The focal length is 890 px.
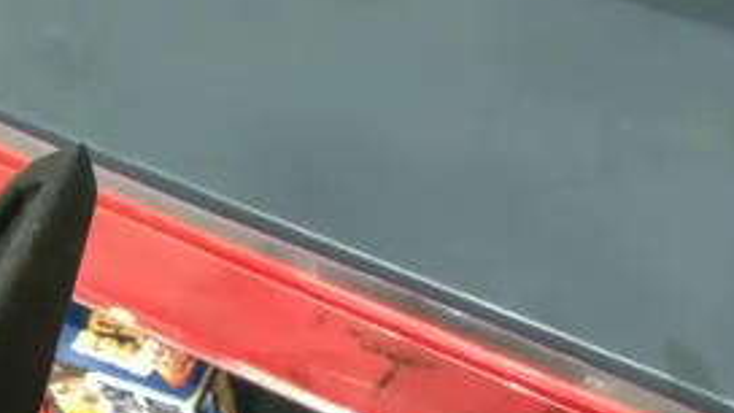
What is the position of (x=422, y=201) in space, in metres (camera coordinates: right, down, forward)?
(0.017, -0.002, 0.264)

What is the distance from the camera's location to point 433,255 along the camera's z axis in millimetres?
253

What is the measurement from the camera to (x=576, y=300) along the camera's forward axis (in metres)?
0.245

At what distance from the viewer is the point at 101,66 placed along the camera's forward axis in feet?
0.959

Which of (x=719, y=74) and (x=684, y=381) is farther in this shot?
(x=719, y=74)

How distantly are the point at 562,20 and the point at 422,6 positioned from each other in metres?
0.050

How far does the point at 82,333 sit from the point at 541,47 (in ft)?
1.099

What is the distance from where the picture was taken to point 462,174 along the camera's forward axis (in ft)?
0.887

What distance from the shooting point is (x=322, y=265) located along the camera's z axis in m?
0.255

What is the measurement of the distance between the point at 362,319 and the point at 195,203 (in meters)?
0.061

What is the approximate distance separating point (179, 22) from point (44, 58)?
4.6 centimetres

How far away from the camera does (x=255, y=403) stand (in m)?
0.588

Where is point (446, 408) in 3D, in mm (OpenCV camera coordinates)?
(22, 57, 247)

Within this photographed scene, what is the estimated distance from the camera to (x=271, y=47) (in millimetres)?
299

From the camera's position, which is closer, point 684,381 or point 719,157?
point 684,381

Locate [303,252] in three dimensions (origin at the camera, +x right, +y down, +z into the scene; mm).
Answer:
(-18, 13, 256)

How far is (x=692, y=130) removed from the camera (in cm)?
28.2

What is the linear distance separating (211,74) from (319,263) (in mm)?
80

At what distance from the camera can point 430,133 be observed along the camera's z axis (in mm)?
279

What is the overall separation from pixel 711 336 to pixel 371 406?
0.320 ft
